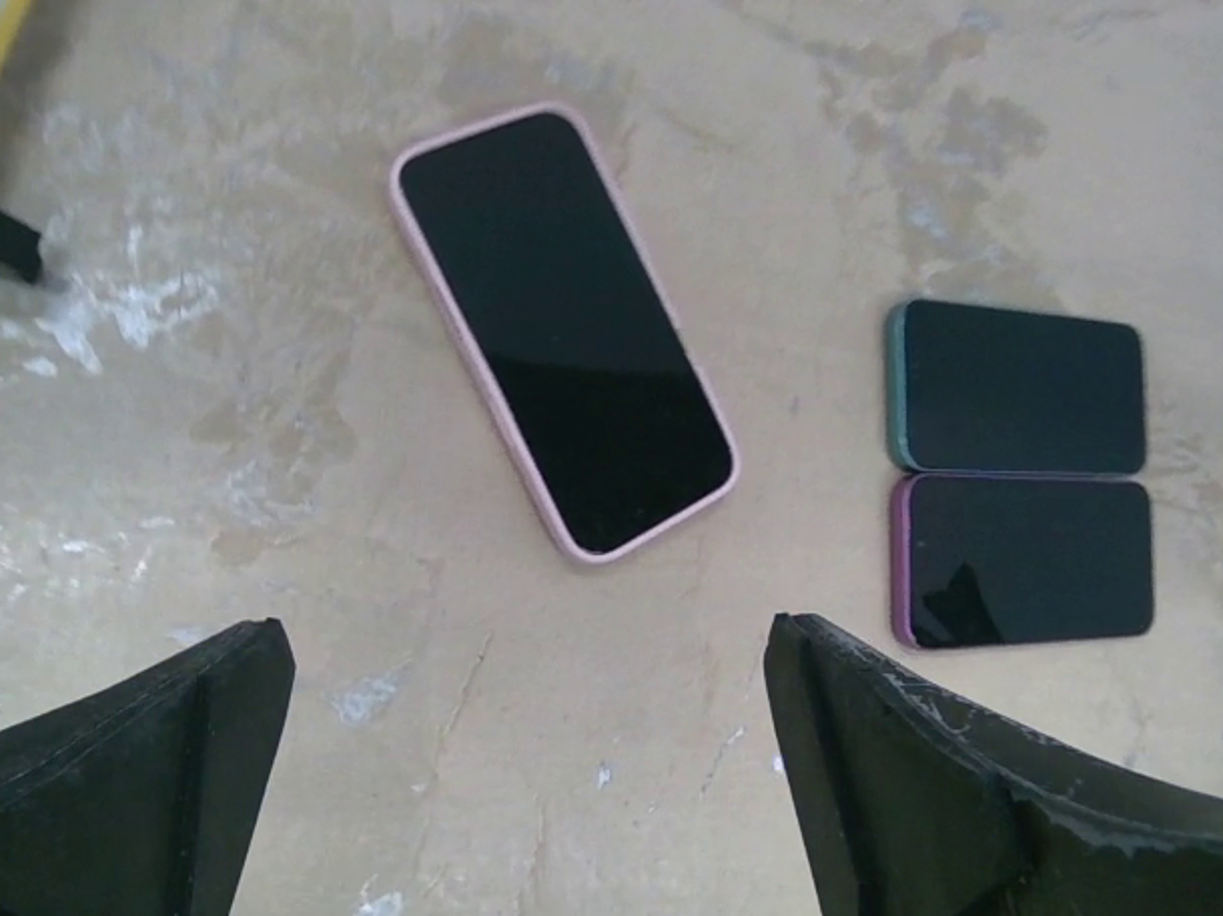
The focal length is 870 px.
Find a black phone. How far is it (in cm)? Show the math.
Pixel: (1021, 550)
Endpoints: (1023, 478), (1023, 642)
Apparent size = 642 - 478 = 164 px
True size: about 6.9 cm
Distance = focal length * true size / apparent size = 870 * 6.9 / 164 = 36.6 cm
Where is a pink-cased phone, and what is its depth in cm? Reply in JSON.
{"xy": [572, 550], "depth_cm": 28.6}
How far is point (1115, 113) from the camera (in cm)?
41.0
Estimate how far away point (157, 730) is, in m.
0.100
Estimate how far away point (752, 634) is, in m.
0.323
